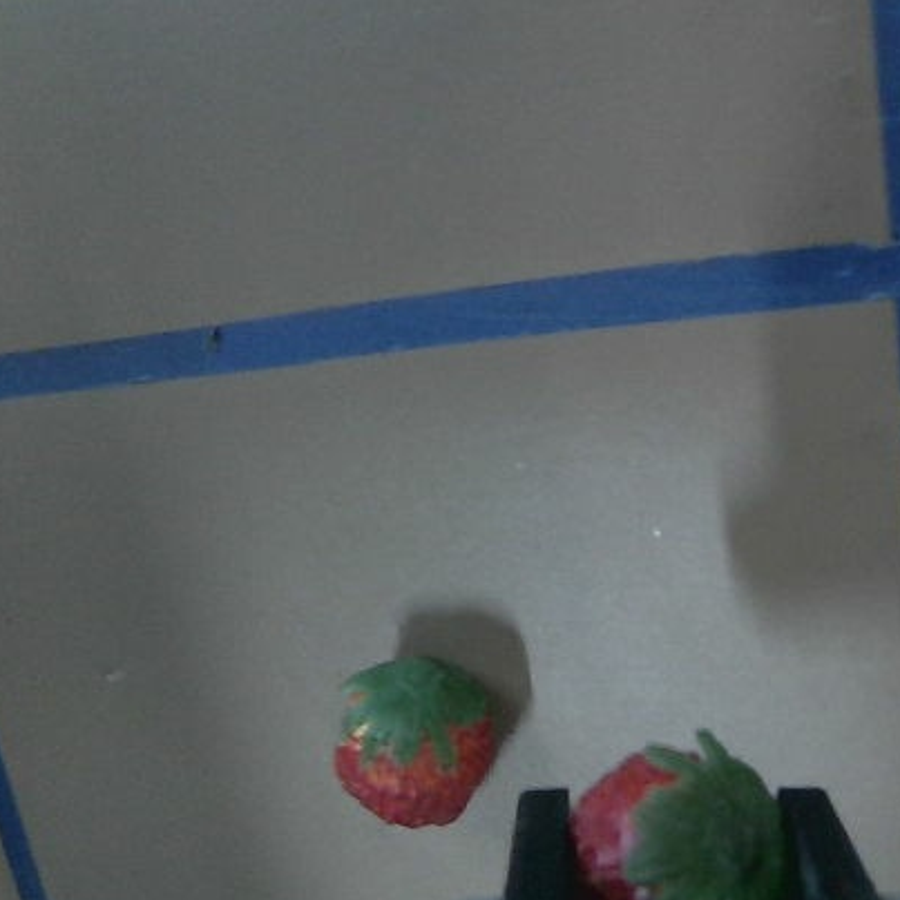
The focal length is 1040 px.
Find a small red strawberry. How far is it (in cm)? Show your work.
Location: (416, 751)
Opposite edges: (415, 657), (415, 825)
Size in the image = 825 - 657 = 168 px
Actual size ≈ 3.2 cm
Depth = focal length × actual size / size in the image = 1040 × 3.2 / 168 = 19.8 cm
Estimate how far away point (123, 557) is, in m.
0.234
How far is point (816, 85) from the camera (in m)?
0.164
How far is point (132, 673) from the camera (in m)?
0.242
